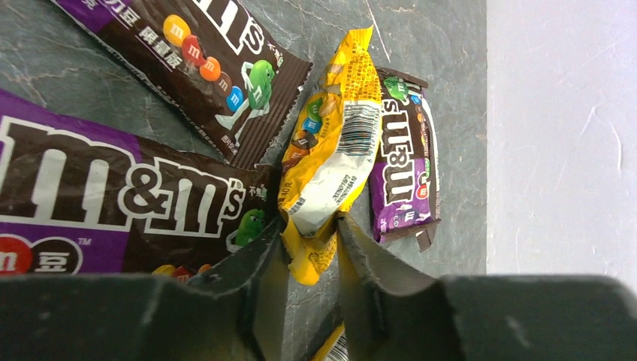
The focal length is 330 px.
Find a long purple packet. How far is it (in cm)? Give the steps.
Position in the image: (403, 177)
Endpoints: (399, 72), (406, 234)
Apparent size = √((406 − 399)² + (234 − 72)²) = 162 px
True size ≈ 11.4 cm
Depth = focal length × true size ÷ apparent size = 330 × 11.4 ÷ 162 = 23.2 cm
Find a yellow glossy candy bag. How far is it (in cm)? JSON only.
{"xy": [330, 154], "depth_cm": 13.0}
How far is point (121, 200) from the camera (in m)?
0.089
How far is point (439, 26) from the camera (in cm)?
35.5
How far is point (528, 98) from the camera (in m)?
0.529
